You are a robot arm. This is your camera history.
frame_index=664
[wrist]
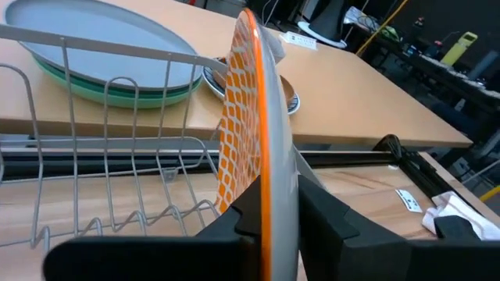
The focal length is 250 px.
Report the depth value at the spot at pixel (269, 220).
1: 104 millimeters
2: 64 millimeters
2: 64 millimeters
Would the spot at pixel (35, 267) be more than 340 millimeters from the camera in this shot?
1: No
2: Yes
1: No
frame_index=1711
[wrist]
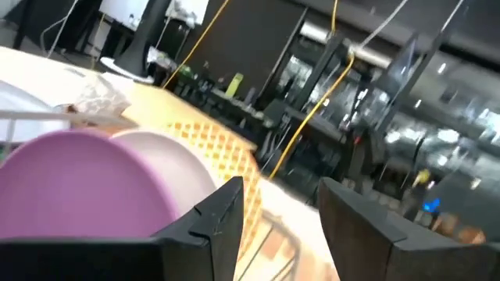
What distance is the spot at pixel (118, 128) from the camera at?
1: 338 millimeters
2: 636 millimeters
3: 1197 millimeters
2: 636 millimeters
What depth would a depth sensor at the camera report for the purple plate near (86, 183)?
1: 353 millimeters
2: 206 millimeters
2: 206 millimeters
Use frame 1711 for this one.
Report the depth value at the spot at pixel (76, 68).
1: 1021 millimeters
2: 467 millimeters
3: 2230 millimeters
1: 1021 millimeters
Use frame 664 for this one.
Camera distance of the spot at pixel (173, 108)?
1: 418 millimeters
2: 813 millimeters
1: 418 millimeters
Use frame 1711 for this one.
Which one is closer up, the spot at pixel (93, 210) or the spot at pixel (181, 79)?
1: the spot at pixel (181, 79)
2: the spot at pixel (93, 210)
2: the spot at pixel (93, 210)
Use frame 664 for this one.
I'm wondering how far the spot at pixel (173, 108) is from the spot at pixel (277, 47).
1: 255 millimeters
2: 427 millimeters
1: 255 millimeters
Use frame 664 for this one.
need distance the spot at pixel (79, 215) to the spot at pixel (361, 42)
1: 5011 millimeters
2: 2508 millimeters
2: 2508 millimeters
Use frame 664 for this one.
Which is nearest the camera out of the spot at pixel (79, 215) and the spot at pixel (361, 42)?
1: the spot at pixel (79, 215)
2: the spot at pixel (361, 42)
1: the spot at pixel (79, 215)
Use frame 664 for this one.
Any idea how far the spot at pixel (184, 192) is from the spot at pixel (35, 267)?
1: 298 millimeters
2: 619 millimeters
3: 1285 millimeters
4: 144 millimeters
4: 144 millimeters
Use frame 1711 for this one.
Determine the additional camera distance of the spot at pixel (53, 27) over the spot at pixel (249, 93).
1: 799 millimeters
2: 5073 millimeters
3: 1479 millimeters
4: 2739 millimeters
1: 799 millimeters
